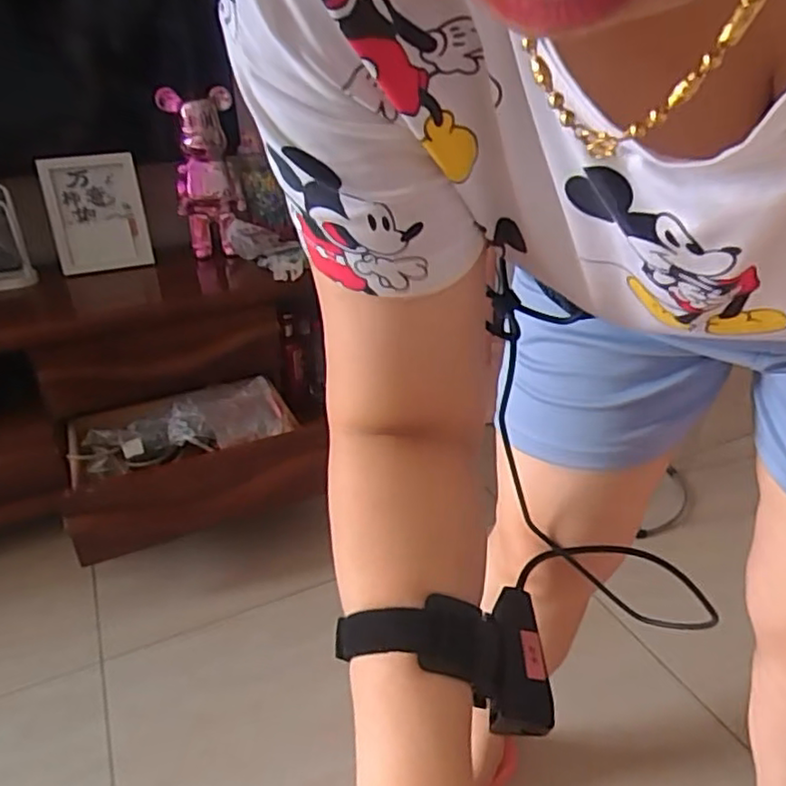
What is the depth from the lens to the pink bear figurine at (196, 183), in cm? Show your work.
Edges: (213, 86), (234, 256)
Real size across the view ≈ 36.5 cm
Apparent size = √((234 - 213)² + (256 - 86)²) = 171 px
Focal length ≈ 650 px
Depth = focal length · real size / apparent size = 650 · 36.5 / 171 = 138.7 cm
